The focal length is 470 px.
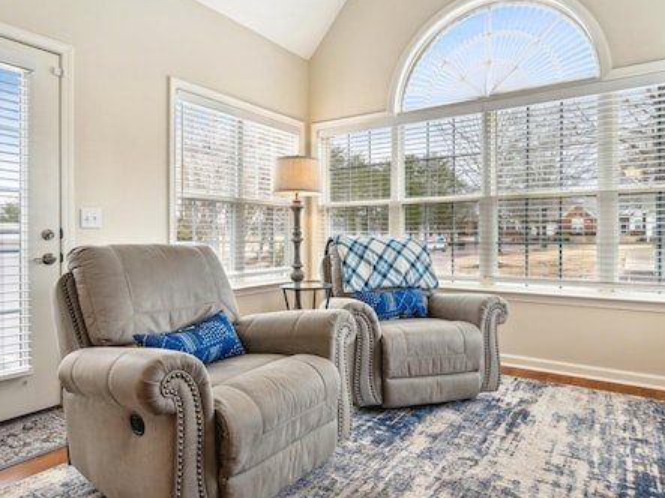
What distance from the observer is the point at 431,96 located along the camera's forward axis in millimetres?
3938

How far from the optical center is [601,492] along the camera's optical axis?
5.86 ft

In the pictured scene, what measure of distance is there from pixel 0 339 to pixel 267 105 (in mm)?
2632

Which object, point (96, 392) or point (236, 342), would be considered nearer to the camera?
point (96, 392)

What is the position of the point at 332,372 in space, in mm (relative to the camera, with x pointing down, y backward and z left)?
(506, -1948, -1)

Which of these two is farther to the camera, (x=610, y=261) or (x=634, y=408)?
(x=610, y=261)

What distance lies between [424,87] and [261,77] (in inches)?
54.2

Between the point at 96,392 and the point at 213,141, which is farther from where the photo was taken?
the point at 213,141

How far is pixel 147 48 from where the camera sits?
3115mm

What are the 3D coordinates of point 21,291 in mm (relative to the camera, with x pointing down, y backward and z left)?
(226, -2538, 1649)

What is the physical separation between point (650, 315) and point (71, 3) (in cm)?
399

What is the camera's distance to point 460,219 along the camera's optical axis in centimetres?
381

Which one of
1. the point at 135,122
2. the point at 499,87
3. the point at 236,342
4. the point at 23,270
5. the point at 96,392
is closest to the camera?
the point at 96,392

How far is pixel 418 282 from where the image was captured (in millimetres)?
3115

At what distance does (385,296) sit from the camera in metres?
2.97

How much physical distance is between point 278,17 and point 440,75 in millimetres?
1442

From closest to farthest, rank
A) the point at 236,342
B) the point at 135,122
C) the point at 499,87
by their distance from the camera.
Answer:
the point at 236,342 < the point at 135,122 < the point at 499,87

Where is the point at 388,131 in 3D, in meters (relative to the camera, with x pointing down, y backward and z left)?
(-1.03, -4.13, -0.49)

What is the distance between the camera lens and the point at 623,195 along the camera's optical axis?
3148 mm

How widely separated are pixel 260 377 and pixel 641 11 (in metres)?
3.27

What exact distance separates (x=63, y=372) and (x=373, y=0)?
381cm

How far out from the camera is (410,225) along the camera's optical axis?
13.3ft

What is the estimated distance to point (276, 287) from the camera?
419cm
